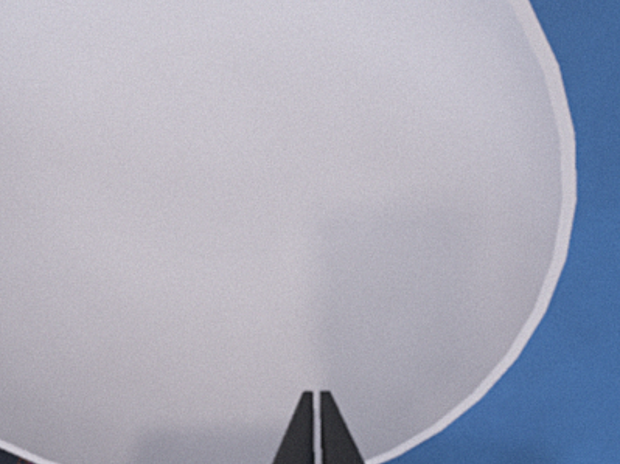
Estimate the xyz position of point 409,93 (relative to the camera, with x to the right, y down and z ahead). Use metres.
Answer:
(0.028, -0.039, 0.161)

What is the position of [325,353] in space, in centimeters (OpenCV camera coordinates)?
(0.5, 4.0, 20.0)

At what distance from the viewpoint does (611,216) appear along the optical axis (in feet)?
0.637

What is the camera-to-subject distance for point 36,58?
0.162 m

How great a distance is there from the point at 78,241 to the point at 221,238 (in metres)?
0.047

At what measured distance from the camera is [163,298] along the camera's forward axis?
0.675ft

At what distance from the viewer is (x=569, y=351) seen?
225 millimetres

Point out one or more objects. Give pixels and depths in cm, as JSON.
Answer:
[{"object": "bowl", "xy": [179, 141], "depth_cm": 17.9}]

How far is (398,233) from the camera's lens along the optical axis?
18.5 cm

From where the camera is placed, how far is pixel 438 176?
17.0 cm

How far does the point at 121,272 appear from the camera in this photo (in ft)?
0.661

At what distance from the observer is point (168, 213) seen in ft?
0.629
